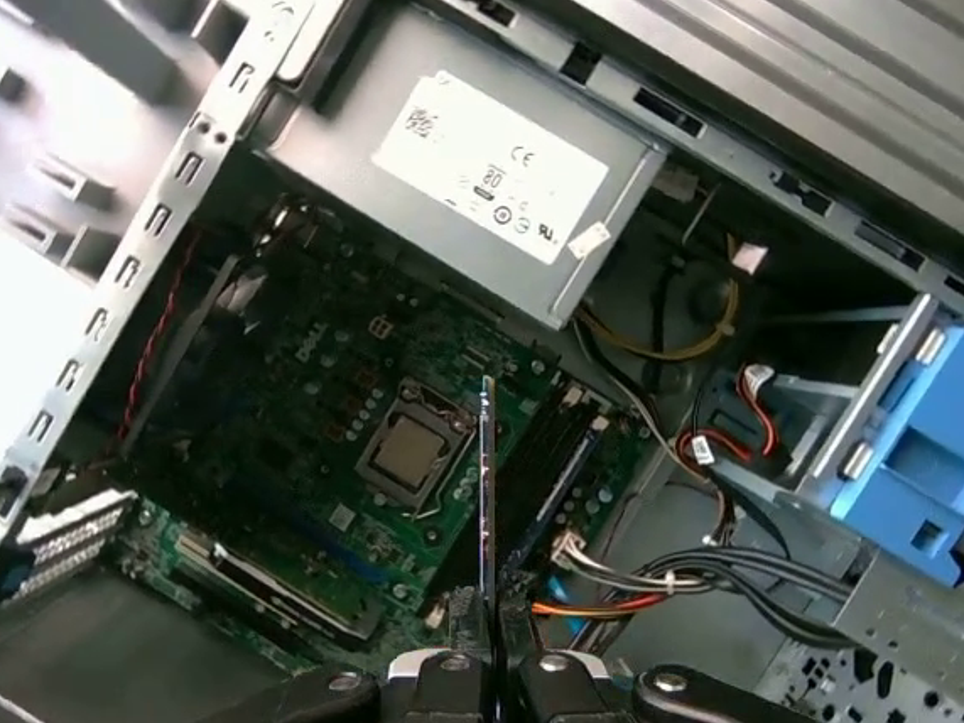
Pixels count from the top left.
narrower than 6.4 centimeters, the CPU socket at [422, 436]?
yes
